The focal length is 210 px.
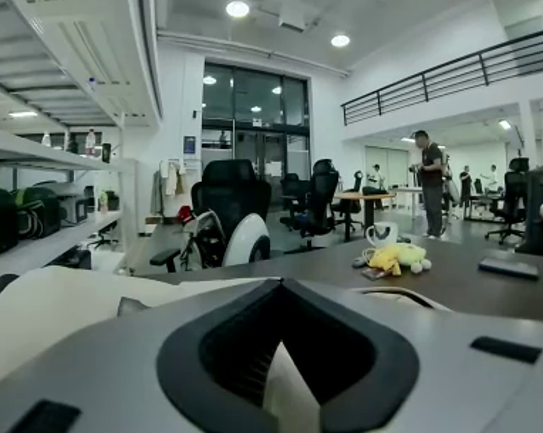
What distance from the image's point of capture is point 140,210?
4662 mm

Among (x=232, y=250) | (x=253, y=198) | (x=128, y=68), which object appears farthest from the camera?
(x=128, y=68)

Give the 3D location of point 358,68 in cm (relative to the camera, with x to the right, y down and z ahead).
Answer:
(287.1, -470.5, 556.6)

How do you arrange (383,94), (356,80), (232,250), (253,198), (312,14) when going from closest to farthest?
1. (232,250)
2. (253,198)
3. (312,14)
4. (383,94)
5. (356,80)

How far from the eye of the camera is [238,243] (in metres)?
0.89

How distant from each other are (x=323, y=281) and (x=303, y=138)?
6.42 m

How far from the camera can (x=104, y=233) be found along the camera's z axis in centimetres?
398.1

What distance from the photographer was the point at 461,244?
2.065 feet

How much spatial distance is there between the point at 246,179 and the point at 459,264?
1.14 meters

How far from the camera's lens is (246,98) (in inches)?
216.05

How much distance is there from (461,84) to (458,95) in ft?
0.90

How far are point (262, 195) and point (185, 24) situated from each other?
5825mm

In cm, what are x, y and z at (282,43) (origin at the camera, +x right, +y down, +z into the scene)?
(29.7, -508.8, 503.2)

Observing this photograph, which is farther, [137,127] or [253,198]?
[137,127]

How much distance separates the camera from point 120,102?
327.3cm

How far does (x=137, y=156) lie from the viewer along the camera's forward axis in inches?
176.47

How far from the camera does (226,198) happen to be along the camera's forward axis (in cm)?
130.7

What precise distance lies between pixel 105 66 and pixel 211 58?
3.57 metres

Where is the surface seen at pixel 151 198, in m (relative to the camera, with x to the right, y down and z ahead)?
(-2.863, -0.365, 4.748)

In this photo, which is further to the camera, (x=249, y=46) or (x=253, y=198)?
(x=249, y=46)

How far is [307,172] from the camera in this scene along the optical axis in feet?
21.30

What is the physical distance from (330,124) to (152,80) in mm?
5236

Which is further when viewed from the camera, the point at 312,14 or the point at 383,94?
the point at 383,94
